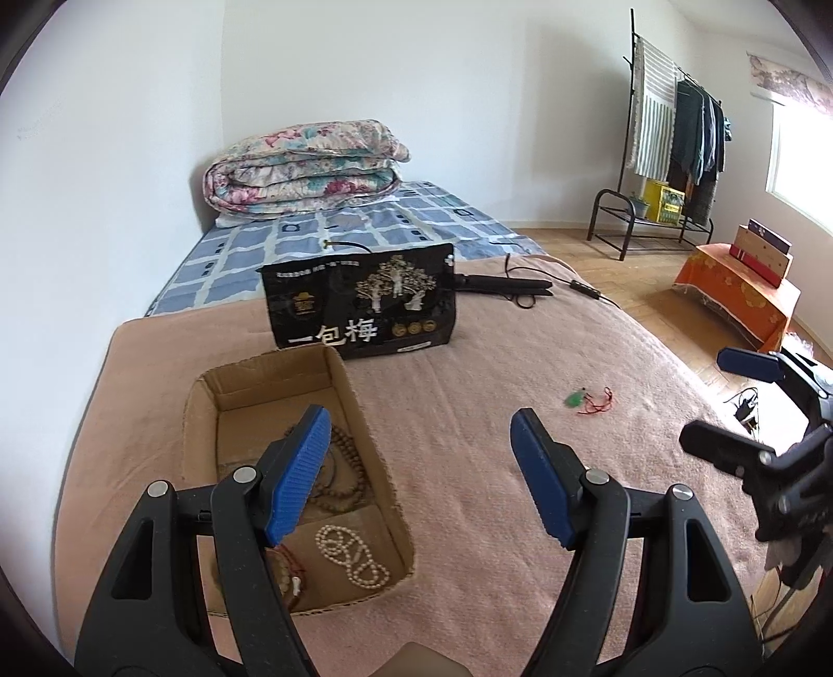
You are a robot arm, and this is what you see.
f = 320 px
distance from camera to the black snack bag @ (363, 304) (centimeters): 39.0
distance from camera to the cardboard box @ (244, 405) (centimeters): 33.4
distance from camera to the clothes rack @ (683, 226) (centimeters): 180.6
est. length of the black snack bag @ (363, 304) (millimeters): 234
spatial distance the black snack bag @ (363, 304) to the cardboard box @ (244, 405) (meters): 0.192
